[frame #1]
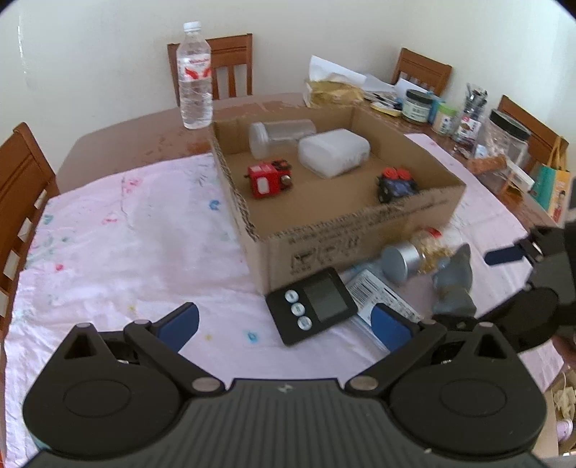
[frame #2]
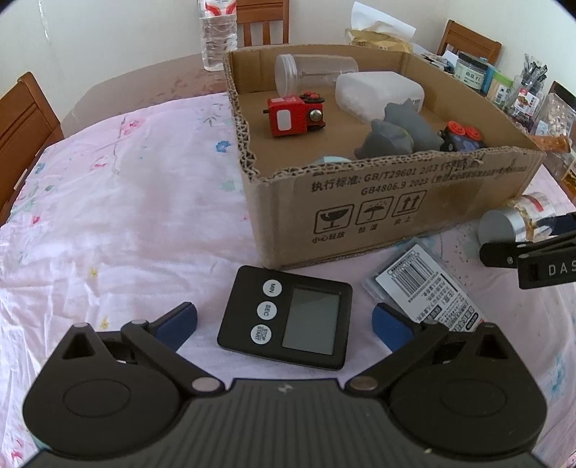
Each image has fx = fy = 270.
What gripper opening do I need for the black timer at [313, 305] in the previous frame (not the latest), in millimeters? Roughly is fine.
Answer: 68 mm
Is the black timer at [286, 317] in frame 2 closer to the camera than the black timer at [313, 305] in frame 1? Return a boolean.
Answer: true
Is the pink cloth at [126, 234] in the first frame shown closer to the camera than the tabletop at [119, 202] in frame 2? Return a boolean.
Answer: false
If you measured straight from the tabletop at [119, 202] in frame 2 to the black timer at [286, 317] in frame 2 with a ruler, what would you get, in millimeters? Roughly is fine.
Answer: 170 mm
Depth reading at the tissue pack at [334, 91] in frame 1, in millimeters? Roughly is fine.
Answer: 534 mm
